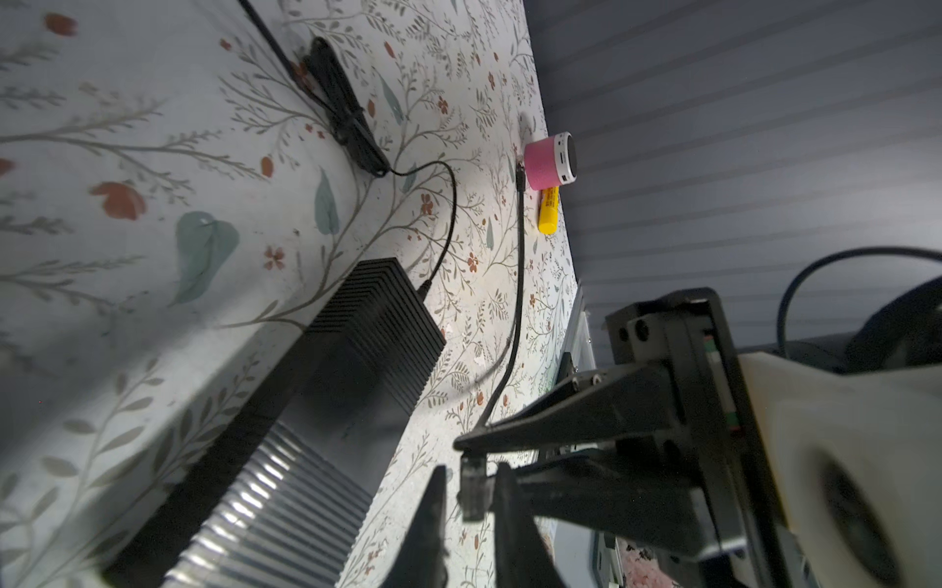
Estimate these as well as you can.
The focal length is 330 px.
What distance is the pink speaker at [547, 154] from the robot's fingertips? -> About 420 mm straight-line.
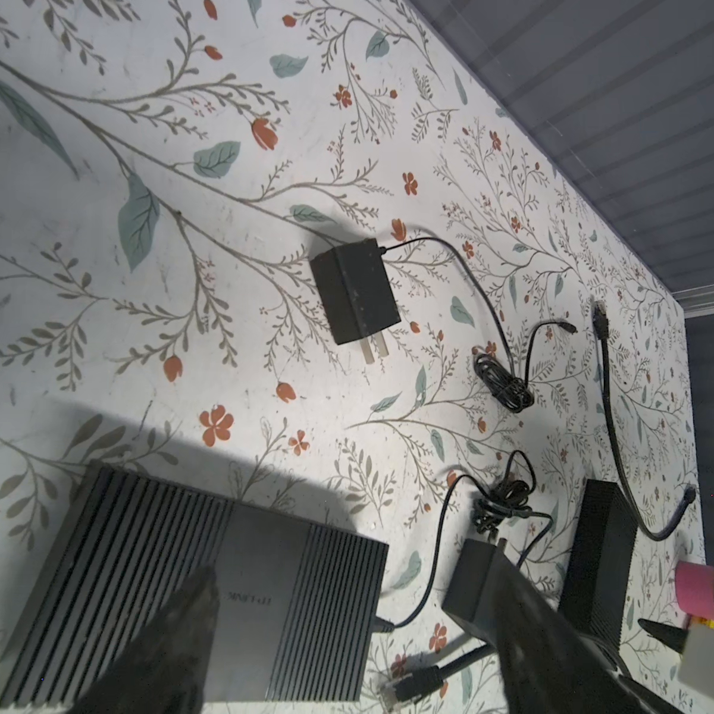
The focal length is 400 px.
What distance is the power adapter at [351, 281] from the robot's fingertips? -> About 151 mm straight-line.
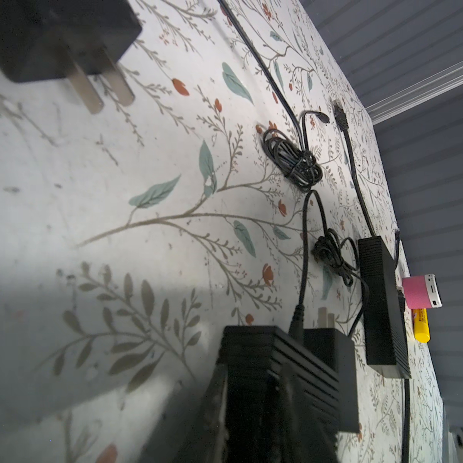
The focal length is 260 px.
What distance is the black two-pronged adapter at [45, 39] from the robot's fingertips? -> About 112 mm straight-line.
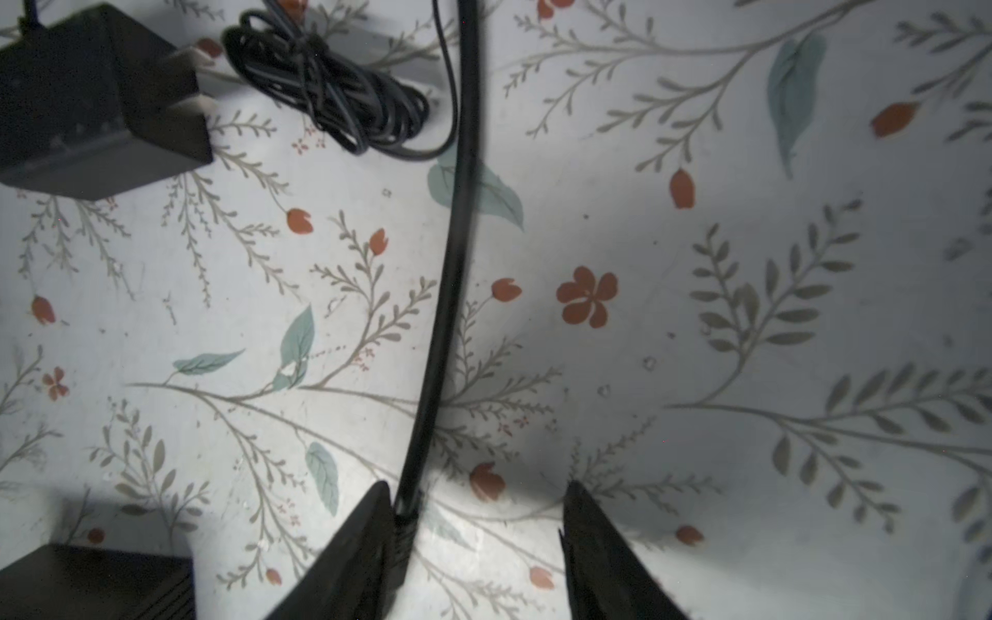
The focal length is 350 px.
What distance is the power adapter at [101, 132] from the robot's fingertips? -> About 135 mm straight-line.
